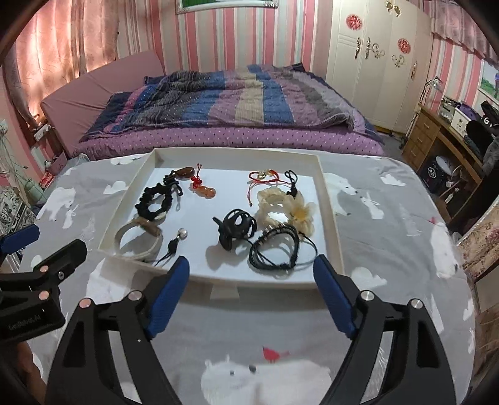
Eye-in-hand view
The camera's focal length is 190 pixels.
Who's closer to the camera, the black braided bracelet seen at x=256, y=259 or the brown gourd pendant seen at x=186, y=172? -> The nearer one is the black braided bracelet.
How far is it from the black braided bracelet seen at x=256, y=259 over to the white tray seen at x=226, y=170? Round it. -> Around 0.18 m.
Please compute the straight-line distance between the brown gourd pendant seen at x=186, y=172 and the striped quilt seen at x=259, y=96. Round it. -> approx 1.14 m
